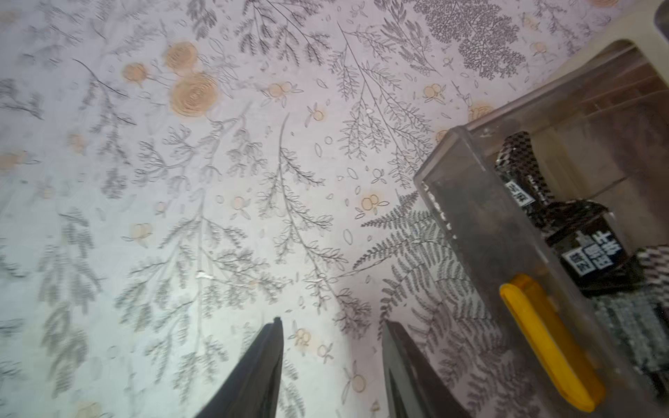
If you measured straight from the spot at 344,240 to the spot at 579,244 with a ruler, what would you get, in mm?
The spot at 579,244 lies at a distance from the spot at 344,240 of about 131 mm.
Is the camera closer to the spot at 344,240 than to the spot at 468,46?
yes
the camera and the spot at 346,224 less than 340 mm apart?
yes
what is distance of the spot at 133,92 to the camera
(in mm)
The range from the camera to the spot at 133,92 is 191 mm.
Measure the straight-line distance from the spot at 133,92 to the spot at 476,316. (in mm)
From the spot at 133,92 to the spot at 476,316 it is 302 mm.
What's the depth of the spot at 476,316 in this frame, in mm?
From where the picture was taken, the spot at 476,316 is about 155 mm away.
